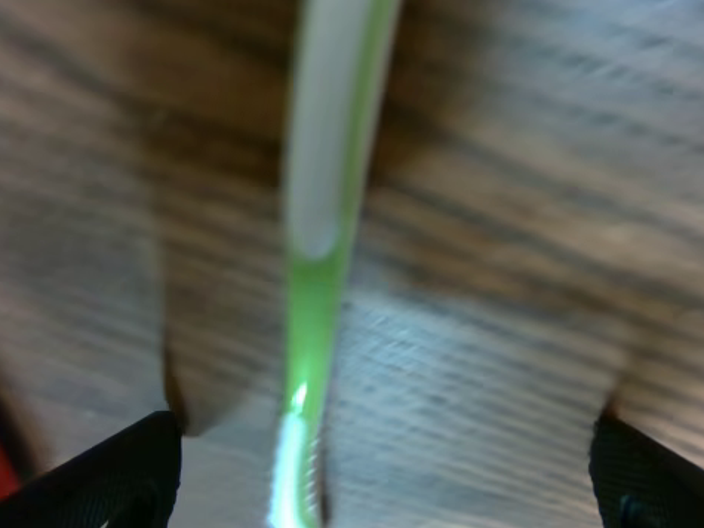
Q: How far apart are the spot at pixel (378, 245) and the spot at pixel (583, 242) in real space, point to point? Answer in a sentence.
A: Measured in 3D, the distance from the spot at pixel (378, 245) to the spot at pixel (583, 242) is 3.2 cm.
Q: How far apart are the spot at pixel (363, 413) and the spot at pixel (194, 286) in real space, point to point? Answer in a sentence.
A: Measured in 3D, the distance from the spot at pixel (363, 413) to the spot at pixel (194, 286) is 4.0 cm.
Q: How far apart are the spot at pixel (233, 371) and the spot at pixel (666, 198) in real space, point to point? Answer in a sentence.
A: Measured in 3D, the distance from the spot at pixel (233, 371) to the spot at pixel (666, 198) is 7.9 cm.
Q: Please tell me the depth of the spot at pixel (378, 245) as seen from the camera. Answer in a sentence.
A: The distance from the camera to the spot at pixel (378, 245) is 7.7 cm.
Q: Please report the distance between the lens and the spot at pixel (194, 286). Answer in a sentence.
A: From the lens, the spot at pixel (194, 286) is about 8.5 cm away.
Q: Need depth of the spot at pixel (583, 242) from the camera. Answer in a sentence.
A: From the lens, the spot at pixel (583, 242) is about 7.2 cm away.
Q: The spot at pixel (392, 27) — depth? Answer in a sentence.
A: In camera coordinates, the spot at pixel (392, 27) has a depth of 6.1 cm.
